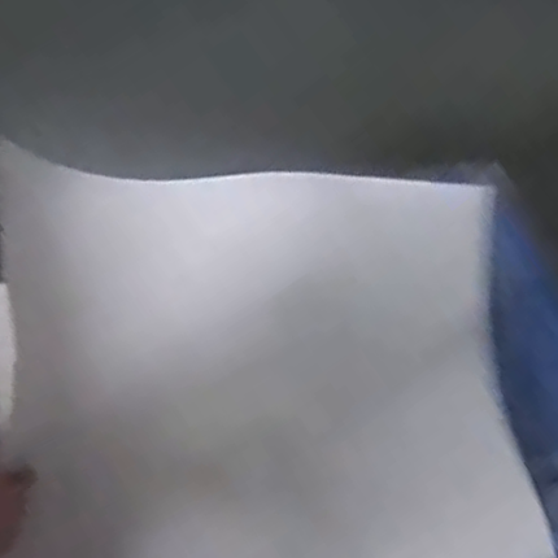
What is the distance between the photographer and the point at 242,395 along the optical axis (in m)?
0.711

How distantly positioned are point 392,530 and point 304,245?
0.250 metres

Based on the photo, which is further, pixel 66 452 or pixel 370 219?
pixel 370 219

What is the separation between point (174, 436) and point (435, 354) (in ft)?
0.764

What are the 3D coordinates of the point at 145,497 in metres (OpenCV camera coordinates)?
(-0.103, 0.171, 0.688)

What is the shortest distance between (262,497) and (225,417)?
0.244ft

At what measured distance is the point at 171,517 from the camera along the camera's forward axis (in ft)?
2.277

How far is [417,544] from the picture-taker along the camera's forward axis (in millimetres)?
719

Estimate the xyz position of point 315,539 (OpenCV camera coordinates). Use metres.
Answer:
(0.031, 0.215, 0.715)

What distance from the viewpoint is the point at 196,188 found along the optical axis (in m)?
0.737

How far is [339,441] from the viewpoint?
73.0 cm

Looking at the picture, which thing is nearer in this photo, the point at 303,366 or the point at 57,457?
the point at 57,457

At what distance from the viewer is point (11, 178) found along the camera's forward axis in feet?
2.242

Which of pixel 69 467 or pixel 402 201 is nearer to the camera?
pixel 69 467

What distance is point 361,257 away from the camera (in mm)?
728

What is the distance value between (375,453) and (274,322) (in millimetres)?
144

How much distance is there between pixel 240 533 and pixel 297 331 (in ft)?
0.559

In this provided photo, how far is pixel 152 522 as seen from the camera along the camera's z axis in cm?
68.9

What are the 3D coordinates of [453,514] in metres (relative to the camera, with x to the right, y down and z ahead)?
(0.148, 0.200, 0.726)

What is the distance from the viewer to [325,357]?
2.381ft

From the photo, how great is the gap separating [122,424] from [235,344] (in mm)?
107
